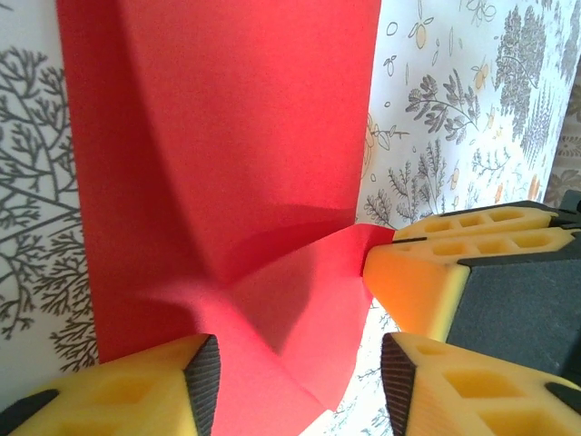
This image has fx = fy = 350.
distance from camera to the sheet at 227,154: 89 millimetres.
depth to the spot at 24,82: 57 millimetres.
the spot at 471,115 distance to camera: 221 millimetres.
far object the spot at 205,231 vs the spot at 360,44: The spot at 360,44.
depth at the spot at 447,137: 197 millimetres.
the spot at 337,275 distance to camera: 134 millimetres.
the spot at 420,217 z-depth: 194 millimetres.
